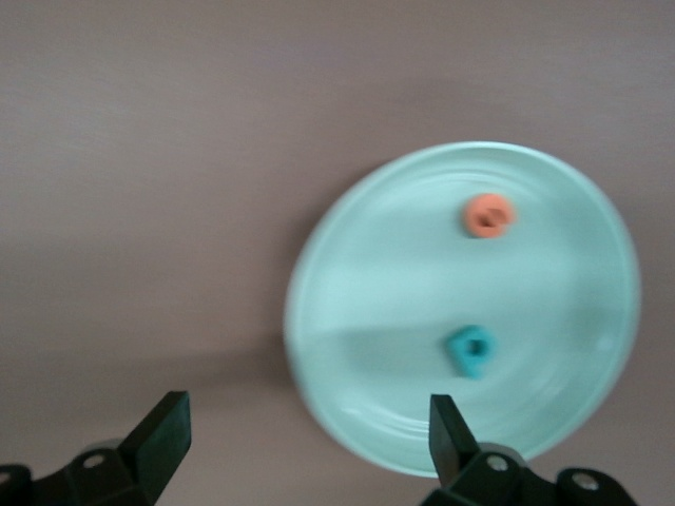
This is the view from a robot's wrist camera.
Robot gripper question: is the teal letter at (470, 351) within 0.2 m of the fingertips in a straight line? yes
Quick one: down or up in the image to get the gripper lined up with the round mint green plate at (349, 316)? up
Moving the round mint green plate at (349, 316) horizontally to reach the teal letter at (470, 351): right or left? right
